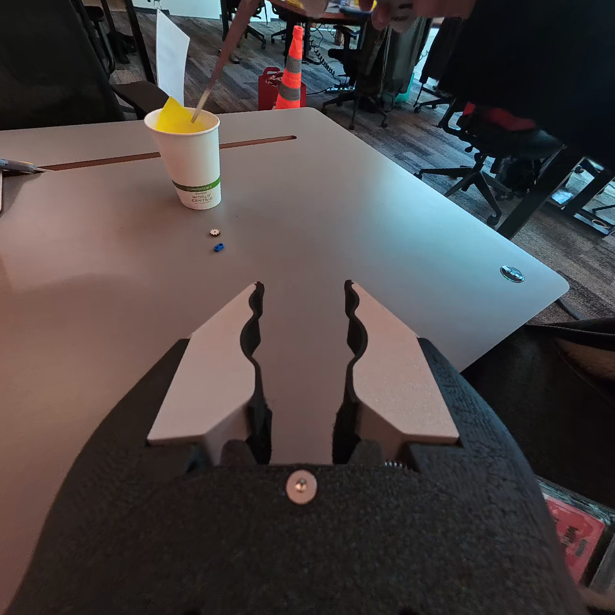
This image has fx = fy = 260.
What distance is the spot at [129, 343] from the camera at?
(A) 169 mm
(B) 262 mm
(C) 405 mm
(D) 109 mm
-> B
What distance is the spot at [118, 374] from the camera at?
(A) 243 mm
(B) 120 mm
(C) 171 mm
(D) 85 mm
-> A
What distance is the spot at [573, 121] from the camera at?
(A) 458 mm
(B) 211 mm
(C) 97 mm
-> B
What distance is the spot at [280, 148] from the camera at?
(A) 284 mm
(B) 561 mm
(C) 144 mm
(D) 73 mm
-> B
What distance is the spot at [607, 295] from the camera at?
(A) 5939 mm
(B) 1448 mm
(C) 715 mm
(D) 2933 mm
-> B
